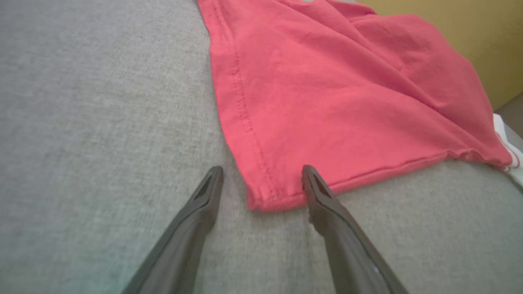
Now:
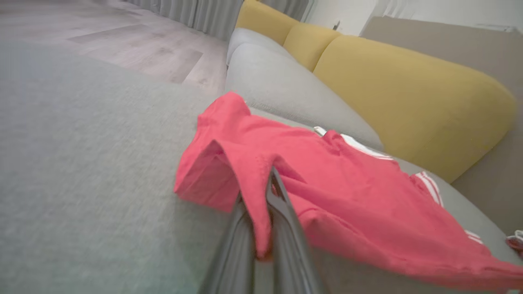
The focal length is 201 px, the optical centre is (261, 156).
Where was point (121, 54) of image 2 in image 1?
out of view
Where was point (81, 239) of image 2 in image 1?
[101, 74]
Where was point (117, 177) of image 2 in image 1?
[133, 29]
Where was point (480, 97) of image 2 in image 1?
out of view
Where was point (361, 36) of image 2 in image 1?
out of view
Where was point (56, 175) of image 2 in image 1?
[66, 21]
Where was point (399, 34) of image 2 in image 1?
out of view
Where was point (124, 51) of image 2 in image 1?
out of view
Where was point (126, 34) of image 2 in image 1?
out of view
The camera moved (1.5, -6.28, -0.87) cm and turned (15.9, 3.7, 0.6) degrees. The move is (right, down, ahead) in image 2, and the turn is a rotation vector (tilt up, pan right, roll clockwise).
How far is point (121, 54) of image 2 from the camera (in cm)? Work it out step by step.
Match in image 1: out of view, so can't triangulate
Depth: about 126.2 cm
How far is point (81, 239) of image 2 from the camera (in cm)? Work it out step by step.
Match in image 1: (101, 74)
Lens distortion: too large to triangulate
Depth: about 11.4 cm
